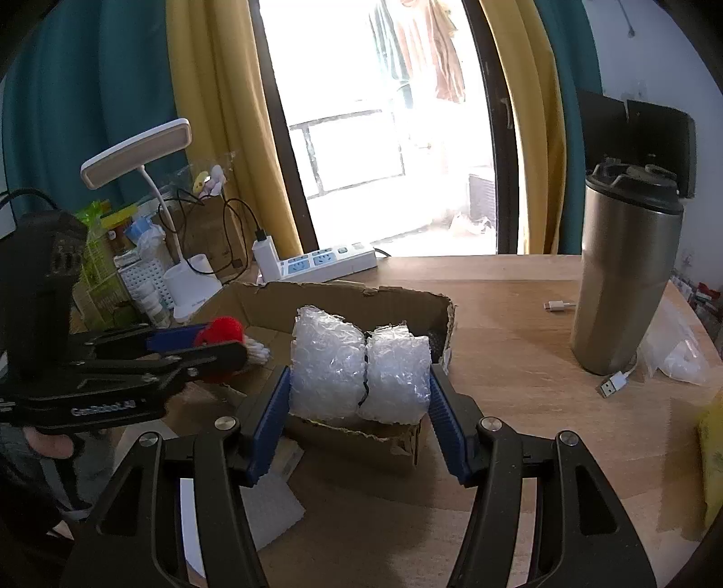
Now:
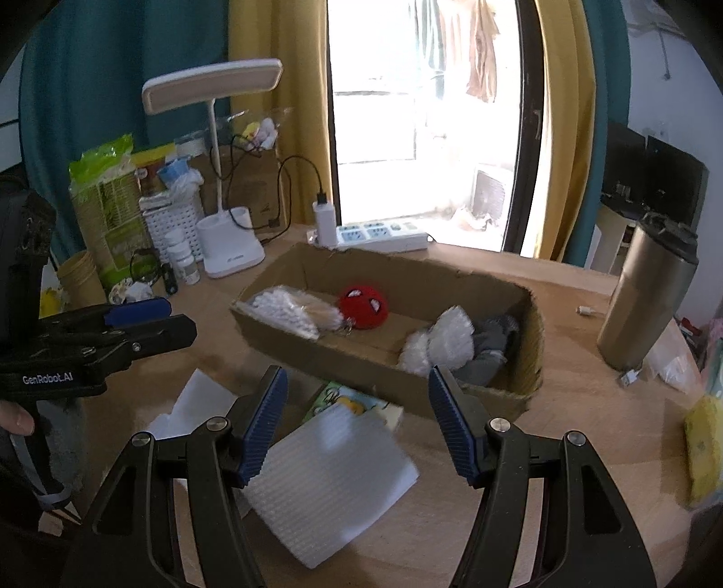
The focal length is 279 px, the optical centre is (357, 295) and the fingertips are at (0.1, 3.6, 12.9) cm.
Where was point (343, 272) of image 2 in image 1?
[272, 306]
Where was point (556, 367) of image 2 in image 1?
[507, 383]
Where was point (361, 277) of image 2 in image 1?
[286, 309]
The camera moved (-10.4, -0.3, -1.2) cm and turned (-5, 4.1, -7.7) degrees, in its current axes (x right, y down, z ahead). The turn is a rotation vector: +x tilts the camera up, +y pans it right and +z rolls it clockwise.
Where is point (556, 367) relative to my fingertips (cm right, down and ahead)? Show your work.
In image 1: (507, 383)
Lens distortion: too large to triangulate
Depth by eye ~ 22.6 cm
Right of the camera ~ 20.5 cm
Down from the camera ~ 7.3 cm
From the fingertips = (right, down, depth) - fingertips = (20.5, 7.3, 22.6) - (0.1, 3.6, 12.9) = (20.4, 3.7, 9.7) cm
Between the fingers? no
